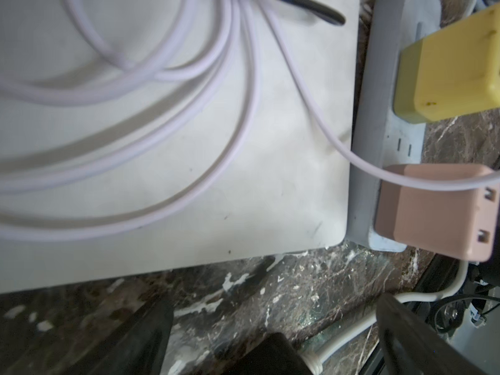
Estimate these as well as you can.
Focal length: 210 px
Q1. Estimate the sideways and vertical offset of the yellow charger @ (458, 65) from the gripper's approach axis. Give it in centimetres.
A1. You'd move 9.3 cm to the right and 9.1 cm up.

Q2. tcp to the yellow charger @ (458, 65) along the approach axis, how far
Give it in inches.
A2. It's 2.2 in.

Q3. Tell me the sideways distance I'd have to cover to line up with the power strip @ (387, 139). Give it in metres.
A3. It's 0.072 m to the right.

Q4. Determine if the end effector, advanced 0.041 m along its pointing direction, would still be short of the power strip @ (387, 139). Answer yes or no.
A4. Yes.

